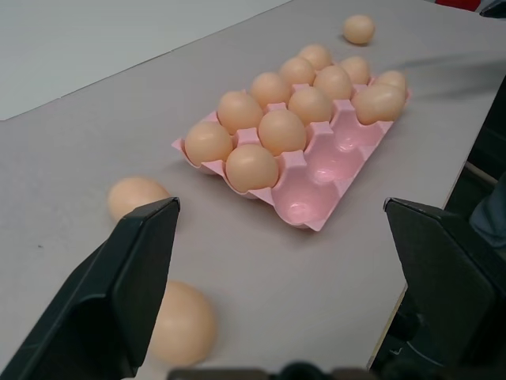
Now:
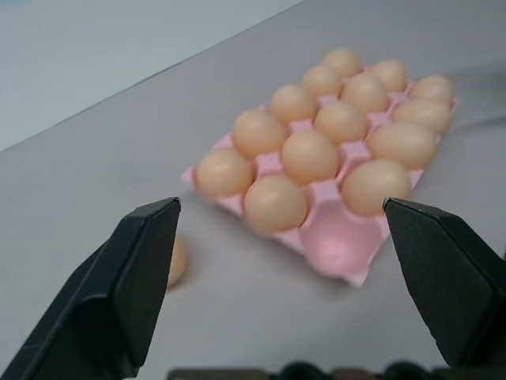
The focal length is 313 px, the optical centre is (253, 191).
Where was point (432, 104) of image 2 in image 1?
[388, 93]
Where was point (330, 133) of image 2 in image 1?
[300, 113]
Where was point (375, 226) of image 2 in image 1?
[334, 187]
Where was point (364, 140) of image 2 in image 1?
[330, 121]
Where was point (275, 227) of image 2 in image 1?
[251, 187]
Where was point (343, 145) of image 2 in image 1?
[311, 124]
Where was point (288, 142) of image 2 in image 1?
[265, 119]
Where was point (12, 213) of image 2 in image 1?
[14, 174]
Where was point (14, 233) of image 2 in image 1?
[17, 191]
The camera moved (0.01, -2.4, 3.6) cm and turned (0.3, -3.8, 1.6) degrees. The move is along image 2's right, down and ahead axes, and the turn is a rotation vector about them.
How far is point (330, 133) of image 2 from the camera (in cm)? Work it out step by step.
In image 1: (300, 113)
Lens distortion: small
With the camera's turn undone = (300, 113) rotated by (-0.3, 3.8, -1.6) degrees = (319, 112)
Disparity in y = 112 - 133 = -21 px
Pixels from centre = 112 - 191 = -79 px
Depth = (focal length × move down - pixels from centre × move ahead) / disparity = (313 × (-2.4) - (-79) × 3.6) / (-21) = (-751.2 - (-284.4)) / (-21) = -466.8 / (-21) = 22.2 cm
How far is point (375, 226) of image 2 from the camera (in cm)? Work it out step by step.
In image 1: (334, 187)
Lens distortion: small
With the camera's turn undone = (334, 187) rotated by (-0.3, 3.8, -1.6) degrees = (356, 186)
Disparity in y = 186 - 226 = -40 px
Pixels from centre = 186 - 191 = -5 px
Depth = (focal length × move down - pixels from centre × move ahead) / disparity = (313 × (-2.4) - (-5) × 3.6) / (-40) = (-751.2 - (-18)) / (-40) = -733.2 / (-40) = 18.3 cm
